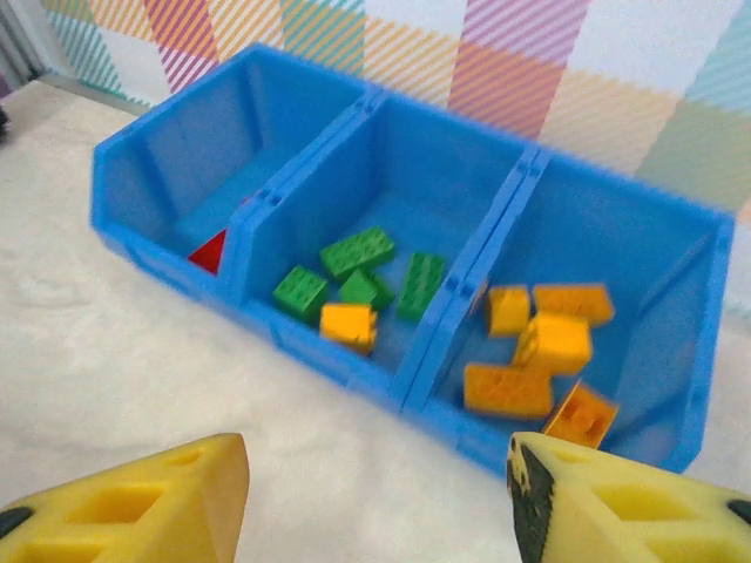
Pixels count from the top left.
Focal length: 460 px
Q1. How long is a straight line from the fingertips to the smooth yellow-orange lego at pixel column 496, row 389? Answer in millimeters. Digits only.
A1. 275

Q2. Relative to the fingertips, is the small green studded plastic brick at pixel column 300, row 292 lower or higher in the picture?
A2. higher

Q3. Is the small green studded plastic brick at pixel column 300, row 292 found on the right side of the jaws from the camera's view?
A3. no

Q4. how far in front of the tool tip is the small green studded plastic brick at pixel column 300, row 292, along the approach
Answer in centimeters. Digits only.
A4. 26.1

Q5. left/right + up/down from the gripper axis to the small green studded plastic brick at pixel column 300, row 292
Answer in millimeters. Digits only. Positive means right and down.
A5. (-58, 98)

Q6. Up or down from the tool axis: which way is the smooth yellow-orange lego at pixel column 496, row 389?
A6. down

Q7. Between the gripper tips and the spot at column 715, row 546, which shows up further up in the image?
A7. the gripper tips

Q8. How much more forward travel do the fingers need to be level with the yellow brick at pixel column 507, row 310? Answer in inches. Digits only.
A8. 10.6

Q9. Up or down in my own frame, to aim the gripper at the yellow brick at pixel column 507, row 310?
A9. down

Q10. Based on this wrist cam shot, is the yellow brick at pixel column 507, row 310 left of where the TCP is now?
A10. no

